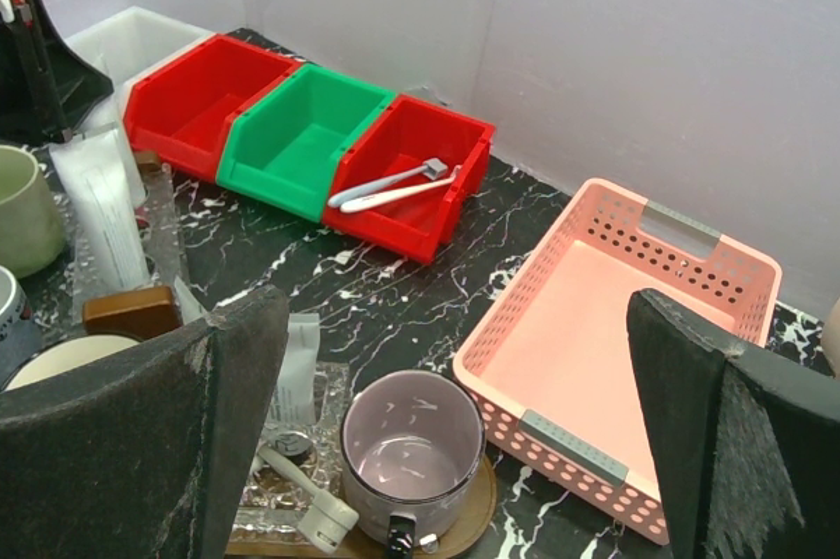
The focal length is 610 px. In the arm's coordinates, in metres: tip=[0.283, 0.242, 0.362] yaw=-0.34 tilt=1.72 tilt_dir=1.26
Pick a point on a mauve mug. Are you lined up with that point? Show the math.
Mauve mug: pixel (413, 432)
Going straight down, the gripper lands: below the image
Gap right in the image ≈ -0.004 m
Gap up in the image ≈ 0.128 m
Image right, in the arm's axes = (cos(yaw), sin(yaw)) = (cos(-0.34), sin(-0.34)) = (0.943, -0.333)
Image up, in the arm's axes = (-sin(yaw), cos(yaw)) = (0.333, 0.943)
Move = gap right × image right + gap up × image up = -0.004 × (0.943, -0.333) + 0.128 × (0.333, 0.943) = (0.039, 0.122) m
Target = tip + move = (0.283, 0.242) + (0.039, 0.122) = (0.322, 0.364) m
Length of the move = √(0.039² + 0.122²) = 0.128 m
Lined up (within 0.02 m)? 0.128 ≥ 0.02, so no
